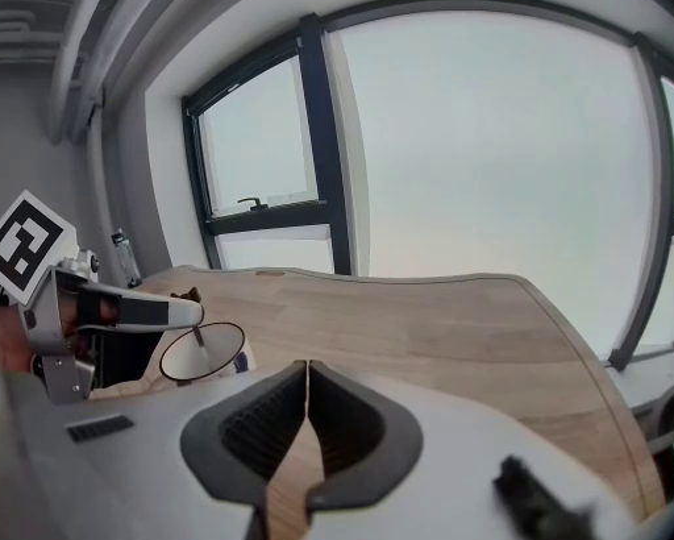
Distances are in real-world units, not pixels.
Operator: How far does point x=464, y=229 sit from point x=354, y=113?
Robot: Approximately 642 millimeters.
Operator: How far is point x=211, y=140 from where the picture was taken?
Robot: Approximately 921 millimeters.
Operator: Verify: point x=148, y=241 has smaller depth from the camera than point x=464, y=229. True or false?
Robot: False.
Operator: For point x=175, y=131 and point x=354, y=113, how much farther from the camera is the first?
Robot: Approximately 113 millimeters.
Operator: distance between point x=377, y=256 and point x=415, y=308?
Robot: Approximately 569 millimeters.
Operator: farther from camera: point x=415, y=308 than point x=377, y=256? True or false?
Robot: False.
